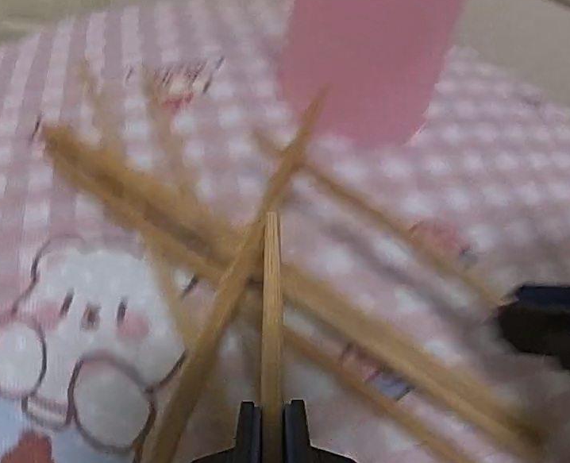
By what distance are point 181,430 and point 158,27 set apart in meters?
0.27

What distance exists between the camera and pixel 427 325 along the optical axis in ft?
0.58

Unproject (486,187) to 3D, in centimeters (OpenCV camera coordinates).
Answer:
(10.2, -2.5, 23.6)

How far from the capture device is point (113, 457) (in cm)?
13.4

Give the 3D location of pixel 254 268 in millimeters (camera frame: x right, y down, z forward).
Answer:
(-11, 13, 180)

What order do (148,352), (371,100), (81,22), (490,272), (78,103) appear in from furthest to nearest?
(81,22) → (78,103) → (371,100) → (490,272) → (148,352)

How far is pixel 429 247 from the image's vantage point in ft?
0.66

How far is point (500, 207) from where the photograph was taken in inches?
8.95

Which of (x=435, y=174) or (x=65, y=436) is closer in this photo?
(x=65, y=436)

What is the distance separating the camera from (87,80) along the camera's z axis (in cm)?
26.2

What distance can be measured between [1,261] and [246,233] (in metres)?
0.10

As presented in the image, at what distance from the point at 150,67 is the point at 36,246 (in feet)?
0.46

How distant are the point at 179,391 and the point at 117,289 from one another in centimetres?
4.8

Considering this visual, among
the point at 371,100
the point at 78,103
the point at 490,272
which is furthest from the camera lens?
the point at 78,103

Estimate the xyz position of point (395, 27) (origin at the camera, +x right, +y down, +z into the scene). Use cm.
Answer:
(4.7, -8.8, 19.3)

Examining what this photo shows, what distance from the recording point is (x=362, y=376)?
0.530 feet

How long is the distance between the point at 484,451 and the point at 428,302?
6.2 centimetres

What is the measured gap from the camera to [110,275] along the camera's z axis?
0.581ft

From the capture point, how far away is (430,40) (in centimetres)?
20.2

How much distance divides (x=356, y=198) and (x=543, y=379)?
4.37 inches

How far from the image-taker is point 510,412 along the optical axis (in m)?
0.16

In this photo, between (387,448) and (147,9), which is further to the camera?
(147,9)

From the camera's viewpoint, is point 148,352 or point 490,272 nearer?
point 148,352
